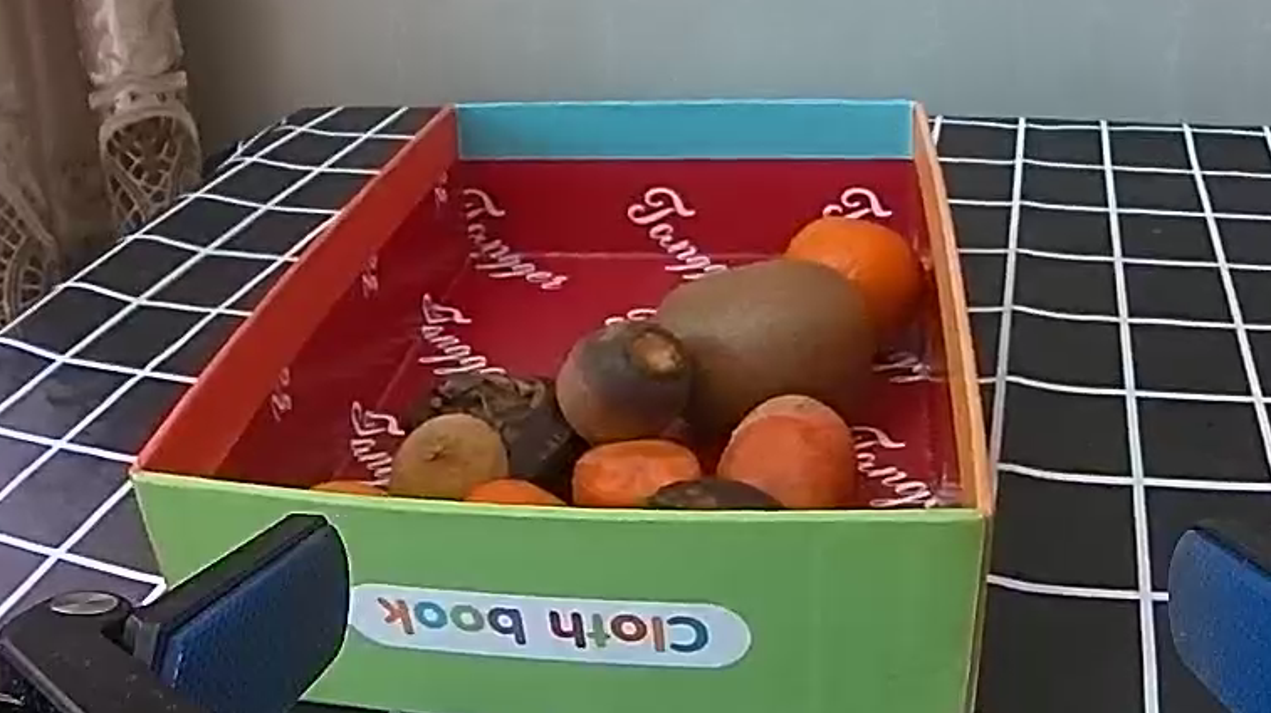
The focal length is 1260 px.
1. Tell me the width of the fruit at (628, 373) in the real world.
[1] 0.05 meters
[2] 0.03 meters
2
2. how far between the box at (507, 228) and the fruit at (628, 373)
[1] 0.27 meters
[2] 0.17 meters
2
3. Which is the far one, the box or the fruit at (628, 373)?
[1] the box
[2] the fruit
1
